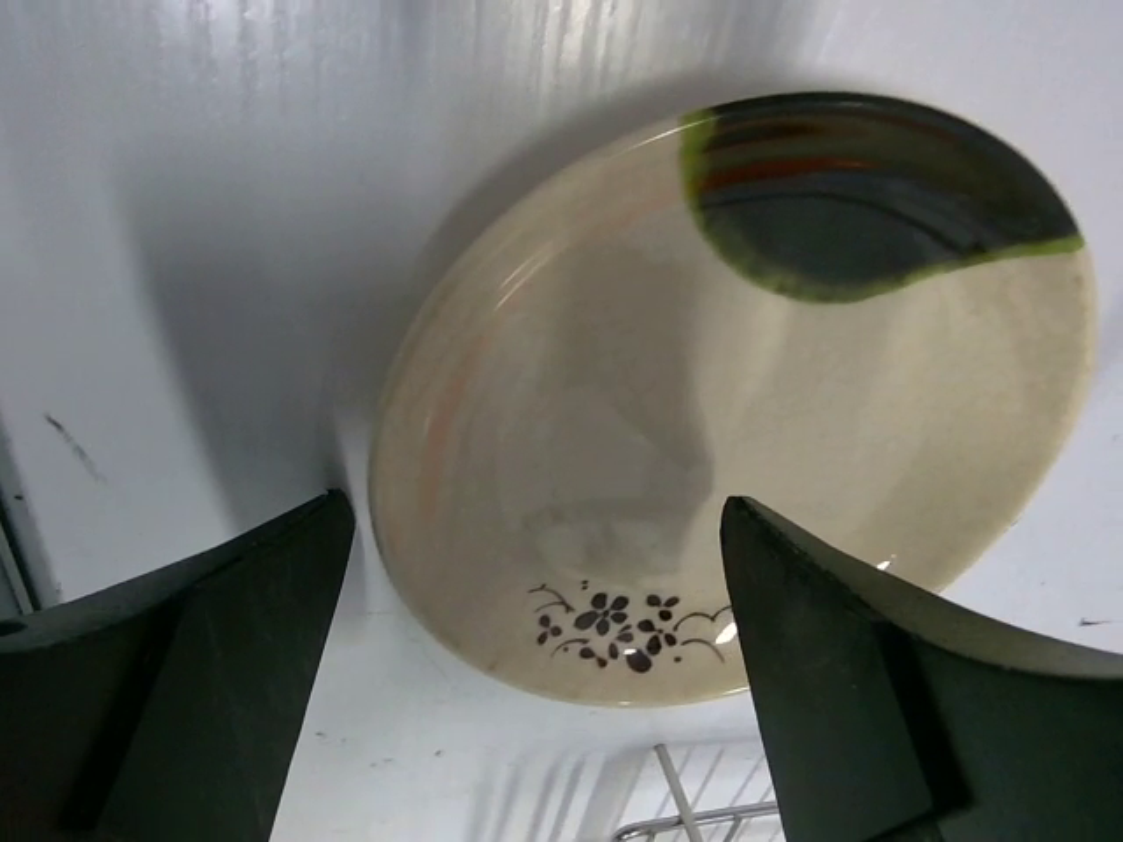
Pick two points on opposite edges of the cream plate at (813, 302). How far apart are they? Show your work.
Real span ≈ 14.9 cm
Edge pixels: (387, 565), (1068, 216)
Span in the image = √((1068 - 387)² + (565 - 216)²) = 765 px
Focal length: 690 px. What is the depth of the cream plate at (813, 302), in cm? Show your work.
Distance from the camera = focal length · real span / span in the image = 690 · 14.9 / 765 = 13.4 cm
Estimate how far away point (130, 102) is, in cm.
10.1
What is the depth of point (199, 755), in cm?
9.0
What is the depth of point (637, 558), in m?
0.172
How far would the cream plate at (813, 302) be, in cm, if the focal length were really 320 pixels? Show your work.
Distance from the camera = focal length · real span / span in the image = 320 · 14.9 / 765 = 6.2 cm
